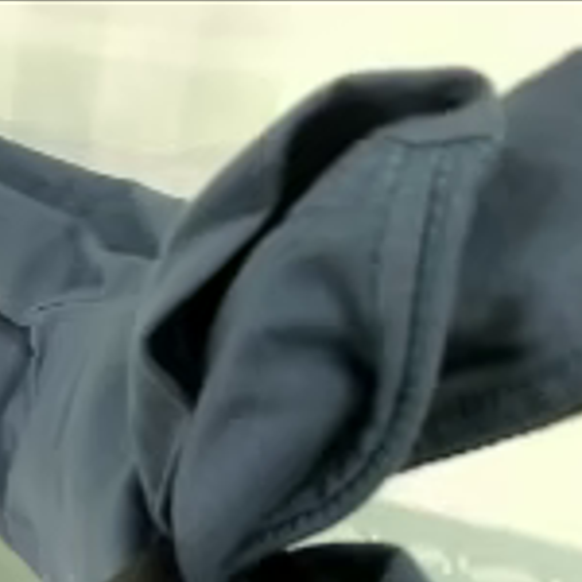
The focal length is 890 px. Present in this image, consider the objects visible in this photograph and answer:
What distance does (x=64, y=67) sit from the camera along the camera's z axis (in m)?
0.381

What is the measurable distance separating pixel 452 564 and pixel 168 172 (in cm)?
19.8

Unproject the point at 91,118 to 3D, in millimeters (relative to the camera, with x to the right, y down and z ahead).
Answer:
(-85, -73, 380)

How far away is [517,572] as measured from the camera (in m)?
0.352

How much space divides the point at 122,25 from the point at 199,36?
0.034 meters

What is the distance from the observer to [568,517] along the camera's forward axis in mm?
347

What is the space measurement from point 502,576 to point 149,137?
22.9 centimetres

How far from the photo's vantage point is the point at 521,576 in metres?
0.352

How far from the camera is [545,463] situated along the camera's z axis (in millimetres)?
348

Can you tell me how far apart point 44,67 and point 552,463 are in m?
0.264

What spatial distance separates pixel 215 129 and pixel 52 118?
0.074 meters

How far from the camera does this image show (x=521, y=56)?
34.4 centimetres

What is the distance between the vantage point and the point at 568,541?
13.70 inches

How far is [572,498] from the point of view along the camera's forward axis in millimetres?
347

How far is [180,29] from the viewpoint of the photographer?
1.207 feet

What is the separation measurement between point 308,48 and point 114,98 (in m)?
0.083

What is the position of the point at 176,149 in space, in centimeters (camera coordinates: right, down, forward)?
(-4.8, -5.9, 37.3)

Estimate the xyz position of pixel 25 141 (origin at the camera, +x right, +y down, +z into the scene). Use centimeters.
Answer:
(-11.6, -6.6, 38.8)
